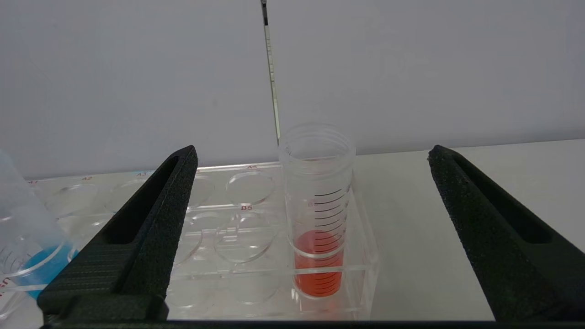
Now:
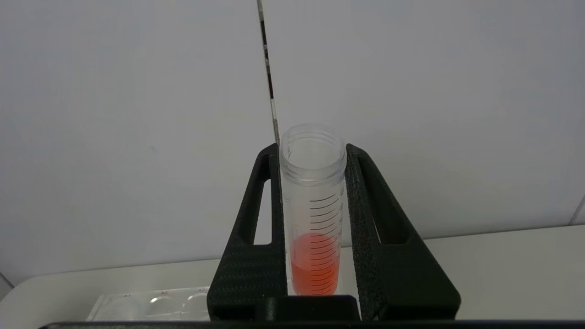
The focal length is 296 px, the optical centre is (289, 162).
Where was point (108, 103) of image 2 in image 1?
out of view
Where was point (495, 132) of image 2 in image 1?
out of view
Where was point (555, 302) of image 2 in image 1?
out of view
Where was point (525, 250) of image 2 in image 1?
[577, 163]
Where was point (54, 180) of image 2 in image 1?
out of view
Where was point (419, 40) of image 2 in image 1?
out of view
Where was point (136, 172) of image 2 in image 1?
[53, 23]
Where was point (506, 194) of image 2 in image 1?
[563, 87]
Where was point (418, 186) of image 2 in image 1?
[450, 67]
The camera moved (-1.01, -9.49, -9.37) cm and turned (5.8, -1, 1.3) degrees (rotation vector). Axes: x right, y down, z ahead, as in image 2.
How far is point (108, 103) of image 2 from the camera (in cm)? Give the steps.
In image 1: out of view, so can't triangulate
Depth by eye ≈ 30.0 cm
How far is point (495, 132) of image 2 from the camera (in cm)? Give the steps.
In image 1: out of view, so can't triangulate
Depth by eye ≈ 33.7 cm
